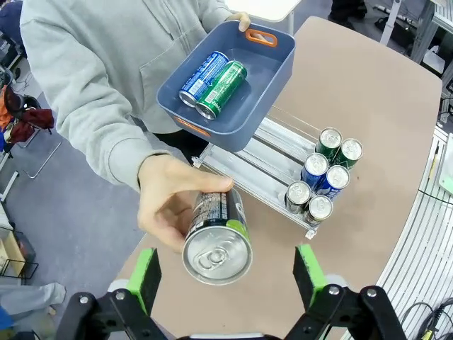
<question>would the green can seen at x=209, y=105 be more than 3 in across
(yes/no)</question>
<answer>No.</answer>
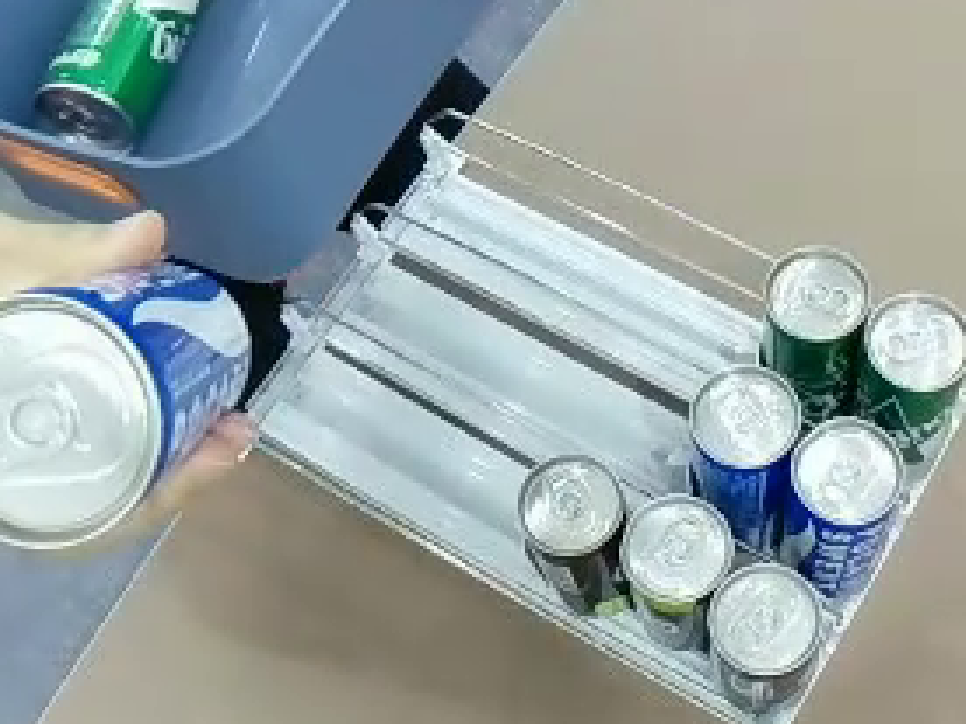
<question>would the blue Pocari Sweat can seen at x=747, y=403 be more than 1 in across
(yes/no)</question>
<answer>Yes.</answer>
